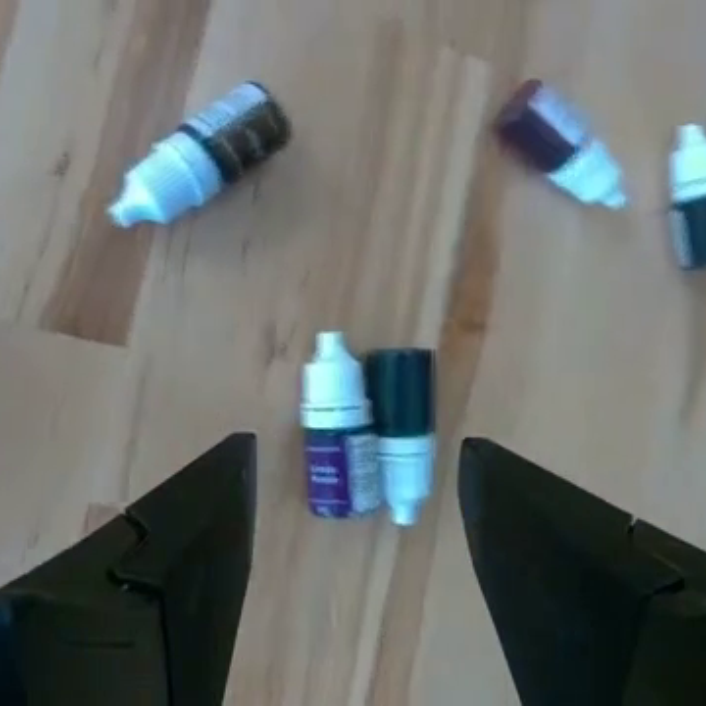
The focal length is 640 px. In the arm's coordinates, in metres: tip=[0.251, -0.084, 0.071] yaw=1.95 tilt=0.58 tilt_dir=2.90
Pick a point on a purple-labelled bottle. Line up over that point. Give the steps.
Purple-labelled bottle: at (334, 426)
Spot straight below the gripper: (259, 455)
Error right in the picture ≈ 0.015 m
Error up in the picture ≈ 0.008 m
Picture right, in the arm's axes = (cos(yaw), sin(yaw)) = (cos(1.95), sin(1.95)) = (-0.370, 0.929)
Picture up, in the arm's axes = (-sin(yaw), cos(yaw)) = (-0.929, -0.370)
Move = error right × picture right + error up × picture up = 0.015 × (-0.370, 0.929) + 0.008 × (-0.929, -0.370) = (-0.013, 0.011) m
Goal = tip + move = (0.251, -0.084) + (-0.013, 0.011) = (0.238, -0.073) m
Distance to move = √((-0.013)² + 0.011²) = 0.017 m
Lined up before moving (within 0.02 m)? 0.017 < 0.02, so yes
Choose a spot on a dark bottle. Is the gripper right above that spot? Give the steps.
Dark bottle: at (401, 424)
Spot straight below the gripper: (259, 455)
Error right in the picture ≈ 0.034 m
Error up in the picture ≈ 0.009 m
Picture right, in the arm's axes = (cos(yaw), sin(yaw)) = (cos(1.95), sin(1.95)) = (-0.370, 0.929)
Picture up, in the arm's axes = (-sin(yaw), cos(yaw)) = (-0.929, -0.370)
Move = error right × picture right + error up × picture up = 0.034 × (-0.370, 0.929) + 0.009 × (-0.929, -0.370) = (-0.021, 0.028) m
Goal = tip + move = (0.251, -0.084) + (-0.021, 0.028) = (0.230, -0.056) m
Distance to move = √((-0.021)² + 0.028²) = 0.035 m
Lined up (within 0.02 m)? 0.035 ≥ 0.02, so no
